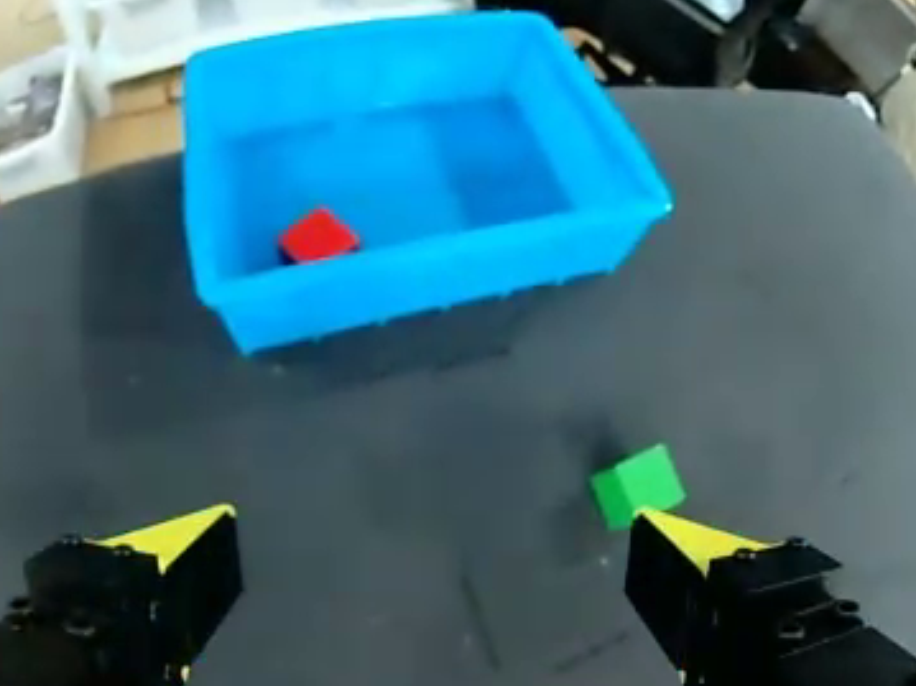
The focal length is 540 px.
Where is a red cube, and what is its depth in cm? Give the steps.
Pixel: (322, 235)
Opposite edges: (280, 242), (347, 229)
Size in the image = √((347 − 280)² + (242 − 229)²) = 68 px
True size ≈ 3.4 cm
Depth = focal length × true size / size in the image = 540 × 3.4 / 68 = 27.0 cm
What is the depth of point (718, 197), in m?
0.362
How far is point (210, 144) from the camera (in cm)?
26.4
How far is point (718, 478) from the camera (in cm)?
26.4
